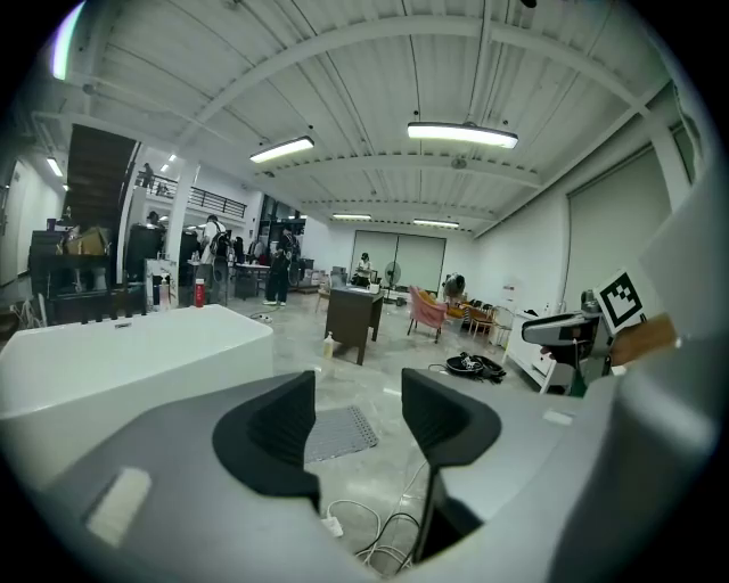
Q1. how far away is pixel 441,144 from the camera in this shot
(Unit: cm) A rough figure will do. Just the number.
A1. 181

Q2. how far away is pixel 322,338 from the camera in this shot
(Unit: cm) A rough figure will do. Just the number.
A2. 225

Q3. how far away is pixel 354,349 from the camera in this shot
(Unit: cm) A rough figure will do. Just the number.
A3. 210

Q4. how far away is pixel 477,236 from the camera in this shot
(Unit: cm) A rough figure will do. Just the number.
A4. 440

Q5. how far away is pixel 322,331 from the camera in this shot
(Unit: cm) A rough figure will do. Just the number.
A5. 249

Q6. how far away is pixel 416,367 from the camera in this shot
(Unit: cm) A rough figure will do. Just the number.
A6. 179

